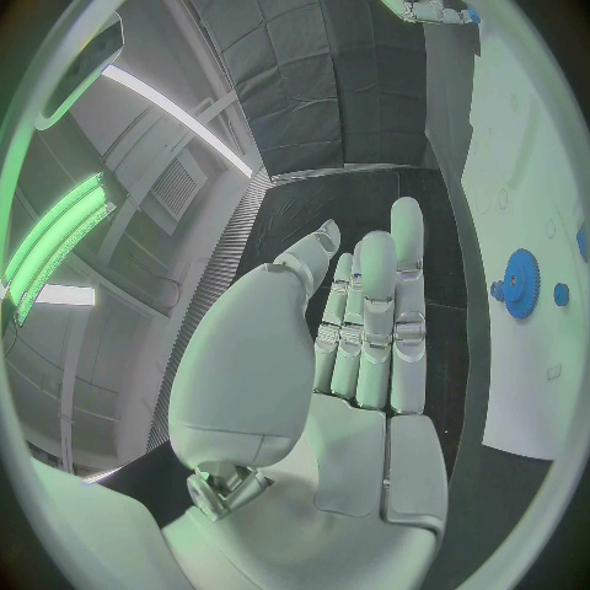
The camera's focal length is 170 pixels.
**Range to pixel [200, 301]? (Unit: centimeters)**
122 centimeters, roughly.

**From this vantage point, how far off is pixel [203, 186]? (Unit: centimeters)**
About 158 centimeters.

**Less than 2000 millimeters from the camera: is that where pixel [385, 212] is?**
Yes

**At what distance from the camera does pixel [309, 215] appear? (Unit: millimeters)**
1020 millimeters or so.

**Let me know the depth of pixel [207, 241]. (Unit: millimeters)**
1605 millimeters.

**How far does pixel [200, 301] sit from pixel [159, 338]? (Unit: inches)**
Best guess: 26 inches.

